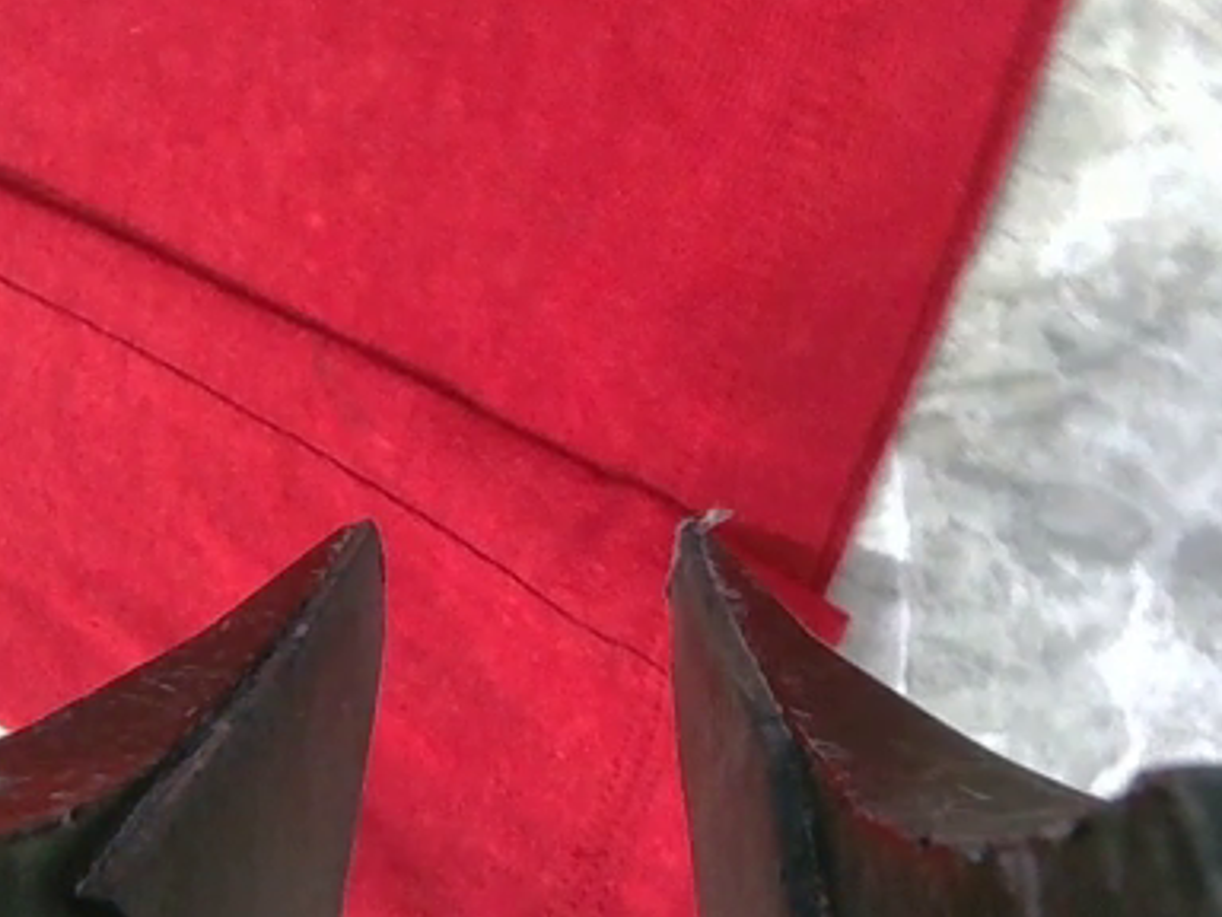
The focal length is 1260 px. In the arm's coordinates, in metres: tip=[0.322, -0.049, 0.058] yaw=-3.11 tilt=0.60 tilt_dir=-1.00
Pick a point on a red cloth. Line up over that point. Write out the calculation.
Red cloth: pixel (135, 128)
Where the gripper would land: (638, 416)
Offset right in the picture ≈ -0.085 m
Offset up in the picture ≈ 0.040 m
Picture right, in the arm's axes = (cos(yaw), sin(yaw)) = (cos(-3.11), sin(-3.11)) = (-1.000, -0.032)
Picture up, in the arm's axes = (-sin(yaw), cos(yaw)) = (0.032, -1.000)
Move = offset right × picture right + offset up × picture up = -0.085 × (-1.000, -0.032) + 0.040 × (0.032, -1.000) = (0.086, -0.037) m
Target = tip + move = (0.322, -0.049) + (0.086, -0.037) = (0.408, -0.086) m
Distance to move = √(0.086² + (-0.037)²) = 0.094 m
Lined up before moving (within 0.02 m)? 0.094 ≥ 0.02, so no
